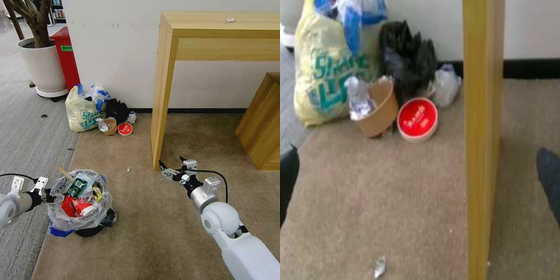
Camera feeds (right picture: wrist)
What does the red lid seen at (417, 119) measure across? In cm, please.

11.6 centimeters, roughly.

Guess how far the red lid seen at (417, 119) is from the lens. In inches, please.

Approximately 32.9 inches.

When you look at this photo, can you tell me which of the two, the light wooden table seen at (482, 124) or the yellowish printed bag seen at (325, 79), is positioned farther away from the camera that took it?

My answer is the yellowish printed bag.

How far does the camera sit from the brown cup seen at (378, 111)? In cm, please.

The camera is 82.0 centimeters from the brown cup seen at (378, 111).

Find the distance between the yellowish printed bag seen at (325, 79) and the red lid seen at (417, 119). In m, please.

Roughly 0.297 meters in a straight line.

